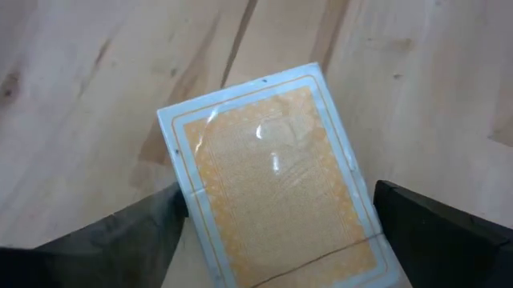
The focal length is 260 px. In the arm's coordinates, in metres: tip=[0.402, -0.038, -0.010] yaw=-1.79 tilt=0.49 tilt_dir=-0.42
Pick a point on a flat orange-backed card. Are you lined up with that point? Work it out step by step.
Flat orange-backed card: pixel (272, 176)
Spot straight below the gripper: (282, 191)
Offset right in the image: about -0.008 m
Offset up in the image: about 0.007 m
Image right, in the arm's axes = (cos(yaw), sin(yaw)) = (cos(-1.79), sin(-1.79)) = (-0.217, -0.976)
Image up, in the arm's axes = (-sin(yaw), cos(yaw)) = (0.976, -0.217)
Move = offset right * image right + offset up * image up = -0.008 * (-0.217, -0.976) + 0.007 * (0.976, -0.217) = (0.009, 0.006) m
Target = tip + move = (0.402, -0.038) + (0.009, 0.006) = (0.411, -0.032) m
Distance to move = sqrt(0.009^2 + 0.006^2) = 0.011 m
Lined up (within 0.02 m)? 0.011 < 0.02, so yes
